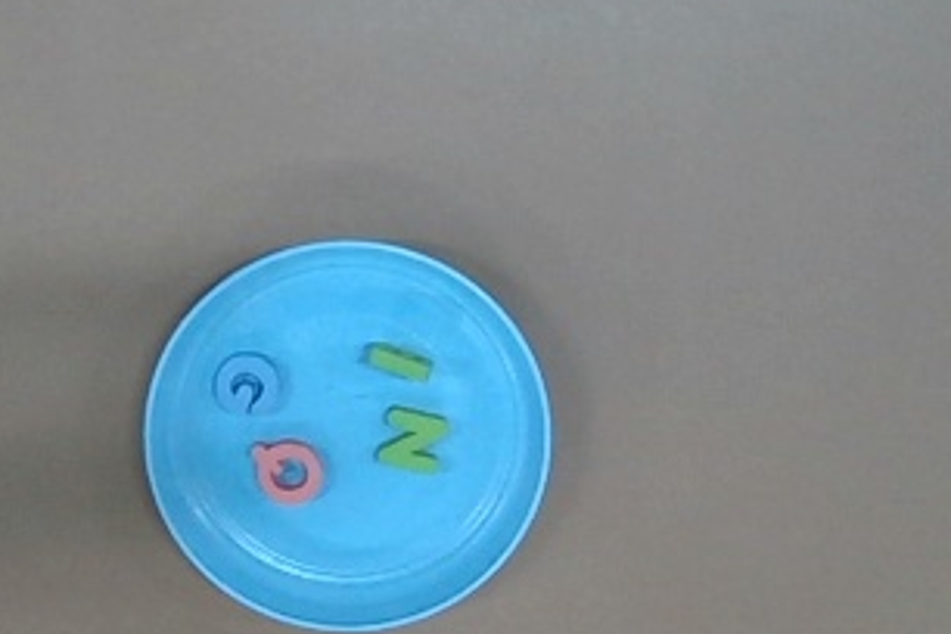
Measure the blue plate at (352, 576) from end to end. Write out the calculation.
Real span ≈ 19.8 cm
Edges: (144, 436), (551, 436)
Span in pixels = 551 - 144 = 407 px
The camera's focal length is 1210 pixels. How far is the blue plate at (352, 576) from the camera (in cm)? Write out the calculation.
Distance = focal length × real span / span in pixels = 1210 × 19.8 / 407 = 58.9 cm
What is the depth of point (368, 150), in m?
0.583
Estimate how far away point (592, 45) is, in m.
0.574
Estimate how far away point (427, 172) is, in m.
0.585
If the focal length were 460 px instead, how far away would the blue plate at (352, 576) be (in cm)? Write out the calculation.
Distance = focal length × real span / span in pixels = 460 × 19.8 / 407 = 22.4 cm
